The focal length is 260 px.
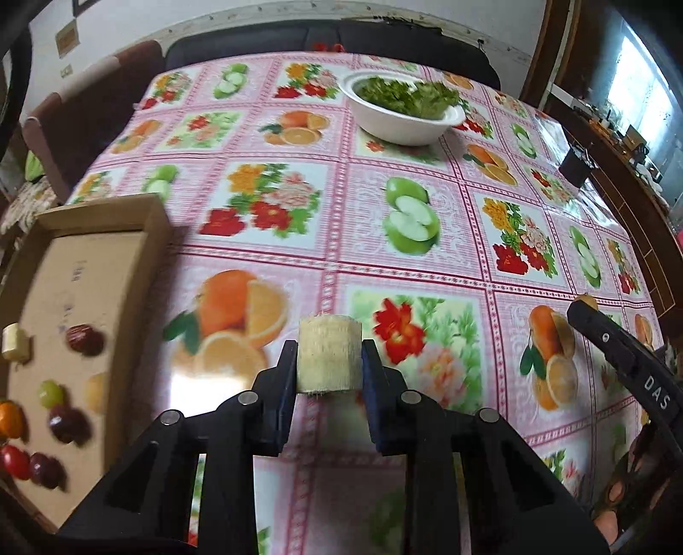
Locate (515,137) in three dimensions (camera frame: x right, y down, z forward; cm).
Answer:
(31.7, -24.3, 31.4)

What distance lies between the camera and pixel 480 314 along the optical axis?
0.164 meters

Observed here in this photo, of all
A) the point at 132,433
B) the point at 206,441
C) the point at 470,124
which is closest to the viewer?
the point at 206,441

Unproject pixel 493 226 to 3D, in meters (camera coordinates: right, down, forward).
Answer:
(0.154, -0.050, 0.209)

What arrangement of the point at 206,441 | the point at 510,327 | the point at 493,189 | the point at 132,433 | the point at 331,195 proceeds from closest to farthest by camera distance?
the point at 206,441 < the point at 132,433 < the point at 510,327 < the point at 331,195 < the point at 493,189

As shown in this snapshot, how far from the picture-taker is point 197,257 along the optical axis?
6.98 inches

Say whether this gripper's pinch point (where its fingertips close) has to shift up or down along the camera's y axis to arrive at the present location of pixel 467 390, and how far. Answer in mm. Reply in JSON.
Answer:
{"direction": "down", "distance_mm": 34}

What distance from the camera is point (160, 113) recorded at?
0.947 feet

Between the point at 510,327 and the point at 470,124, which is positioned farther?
the point at 470,124

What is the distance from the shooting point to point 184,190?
213 mm

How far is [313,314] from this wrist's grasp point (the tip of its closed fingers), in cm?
3.4

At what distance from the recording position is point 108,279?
15.6 centimetres

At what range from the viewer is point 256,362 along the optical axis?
0.143 m

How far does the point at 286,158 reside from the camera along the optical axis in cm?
23.6

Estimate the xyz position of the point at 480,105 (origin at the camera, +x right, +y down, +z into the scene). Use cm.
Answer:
(26.1, -29.9, 32.2)

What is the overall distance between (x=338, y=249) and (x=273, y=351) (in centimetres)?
8.3

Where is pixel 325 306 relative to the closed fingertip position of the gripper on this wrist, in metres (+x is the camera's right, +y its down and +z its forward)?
(-0.002, -0.019, 0.033)

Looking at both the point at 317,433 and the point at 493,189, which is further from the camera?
the point at 493,189

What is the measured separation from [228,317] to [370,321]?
0.089 metres

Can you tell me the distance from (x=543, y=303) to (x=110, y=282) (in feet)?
1.175

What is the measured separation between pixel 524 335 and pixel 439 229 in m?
0.111

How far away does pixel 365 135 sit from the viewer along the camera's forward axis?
0.270 m

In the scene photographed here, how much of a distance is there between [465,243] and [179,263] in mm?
226

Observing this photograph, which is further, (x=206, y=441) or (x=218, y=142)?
(x=218, y=142)

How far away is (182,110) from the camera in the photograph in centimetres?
29.0

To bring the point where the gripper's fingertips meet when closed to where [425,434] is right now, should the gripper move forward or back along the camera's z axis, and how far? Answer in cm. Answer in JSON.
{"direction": "back", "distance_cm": 7.0}

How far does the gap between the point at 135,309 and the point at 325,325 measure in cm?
12.2
